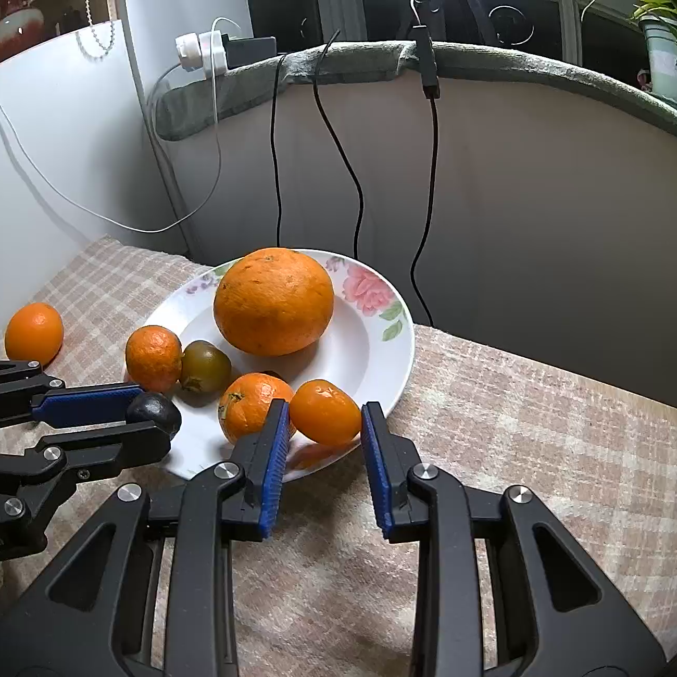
Which way, left or right in the camera's view, would the small orange at (321, 410) move if kicked on the side turned toward the dark fruit at (156, 408)? Right
Suppose the frame were flipped horizontally; would the dark fruit at (156, 408) then be rightward of the small orange at (321, 410)? Yes
